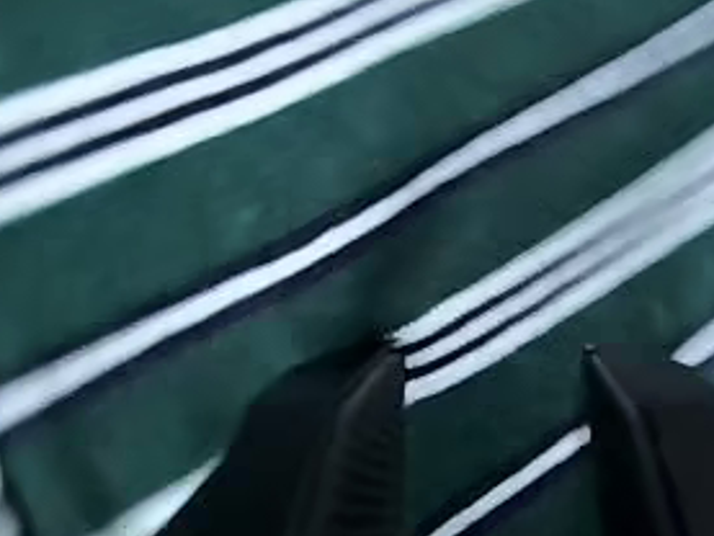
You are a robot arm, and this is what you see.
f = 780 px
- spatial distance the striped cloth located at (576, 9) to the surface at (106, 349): 8.4 centimetres
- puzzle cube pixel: Not visible
